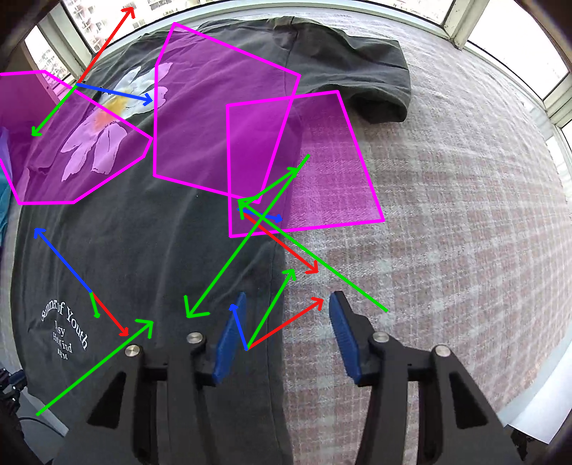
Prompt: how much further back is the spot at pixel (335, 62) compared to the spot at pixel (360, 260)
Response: 4.1 centimeters

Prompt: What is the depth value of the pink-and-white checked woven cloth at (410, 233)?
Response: 14.1 centimeters

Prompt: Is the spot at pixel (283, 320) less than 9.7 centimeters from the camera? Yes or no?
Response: No

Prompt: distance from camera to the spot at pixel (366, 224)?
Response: 14.3 centimeters

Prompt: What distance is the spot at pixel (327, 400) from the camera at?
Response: 11.9 centimeters

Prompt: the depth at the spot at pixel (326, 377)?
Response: 12.3 centimeters

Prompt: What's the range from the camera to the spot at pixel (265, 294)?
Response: 13.3 centimeters

